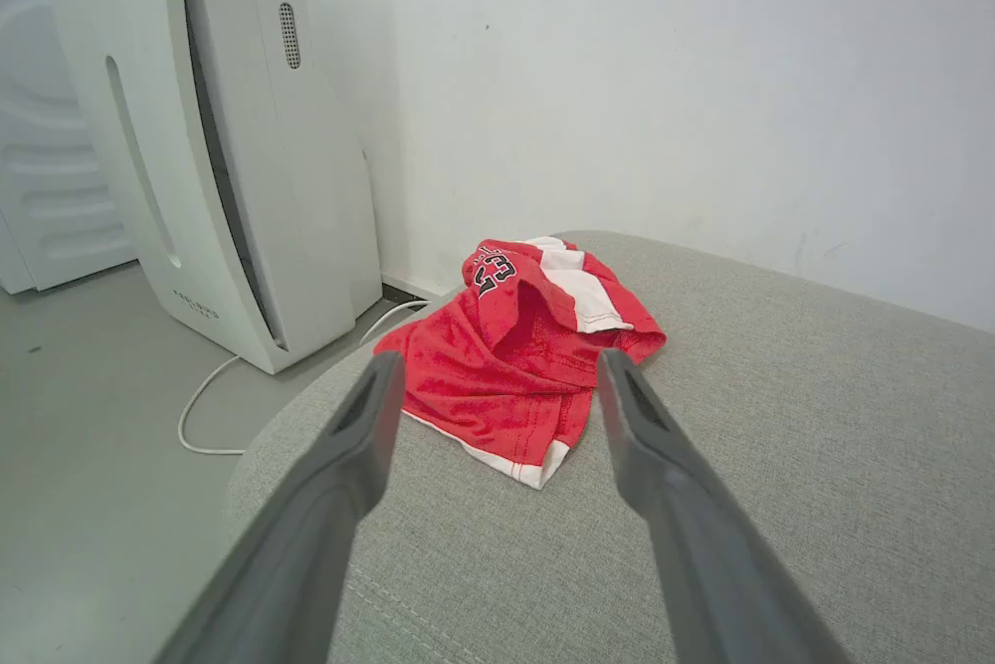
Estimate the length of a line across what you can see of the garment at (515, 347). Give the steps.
Real size ≈ 12.4 cm
Endpoints: (456, 297), (589, 409)
Size in pixels = √((589 − 456)² + (409 − 297)²) = 174 px
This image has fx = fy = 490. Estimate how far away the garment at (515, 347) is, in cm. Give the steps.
Depth = focal length × real size ÷ size in pixels = 490 × 12.4 ÷ 174 = 34.9 cm
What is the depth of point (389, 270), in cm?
118.8
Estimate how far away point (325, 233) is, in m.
0.92
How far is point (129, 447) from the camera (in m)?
0.80
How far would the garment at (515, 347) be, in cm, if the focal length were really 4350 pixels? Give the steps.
Depth = focal length × real size ÷ size in pixels = 4350 × 12.4 ÷ 174 = 310.0 cm
